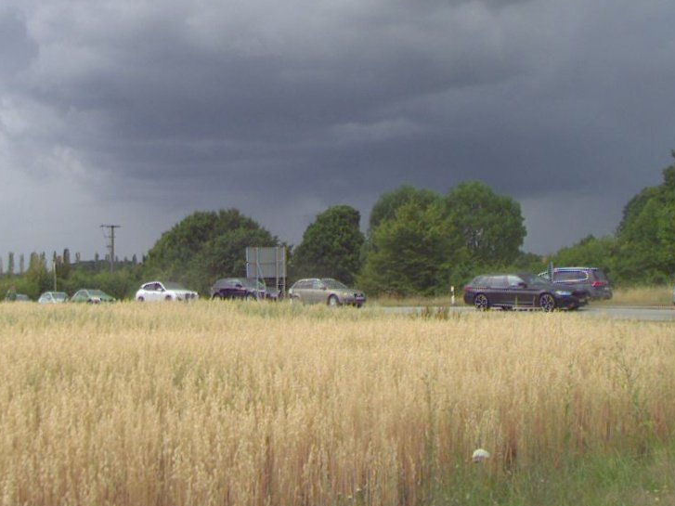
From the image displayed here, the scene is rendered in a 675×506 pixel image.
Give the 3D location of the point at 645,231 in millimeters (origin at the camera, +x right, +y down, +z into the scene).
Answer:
(18693, -1260, 61275)

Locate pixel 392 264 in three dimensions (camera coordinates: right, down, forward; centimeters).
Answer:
(339, 69, 6151)

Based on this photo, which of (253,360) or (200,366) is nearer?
(200,366)

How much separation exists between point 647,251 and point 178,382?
185 ft

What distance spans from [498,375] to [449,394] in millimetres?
923

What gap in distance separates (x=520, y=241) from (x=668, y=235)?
386 inches

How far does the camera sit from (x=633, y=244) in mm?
60400

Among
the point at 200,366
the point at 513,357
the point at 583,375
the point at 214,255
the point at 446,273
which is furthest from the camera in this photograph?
the point at 214,255

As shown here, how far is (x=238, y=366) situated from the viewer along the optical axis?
24.3 ft

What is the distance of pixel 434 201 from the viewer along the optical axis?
6796 centimetres

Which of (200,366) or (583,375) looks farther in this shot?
(583,375)

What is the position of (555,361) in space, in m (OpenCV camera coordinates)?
(1.86, 0.92, 8.52)

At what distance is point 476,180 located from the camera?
6668cm

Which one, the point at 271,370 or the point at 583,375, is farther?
the point at 583,375

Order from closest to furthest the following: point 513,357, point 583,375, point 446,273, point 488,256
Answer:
point 583,375 → point 513,357 → point 446,273 → point 488,256

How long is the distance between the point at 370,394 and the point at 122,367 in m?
1.86

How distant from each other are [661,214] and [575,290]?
2698 centimetres

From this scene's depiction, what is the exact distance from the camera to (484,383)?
726 cm

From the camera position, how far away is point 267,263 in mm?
40274

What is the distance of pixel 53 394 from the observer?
6.79 m

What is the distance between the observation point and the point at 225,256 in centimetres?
7277

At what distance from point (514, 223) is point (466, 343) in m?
56.6

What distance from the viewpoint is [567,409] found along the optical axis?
7470 millimetres
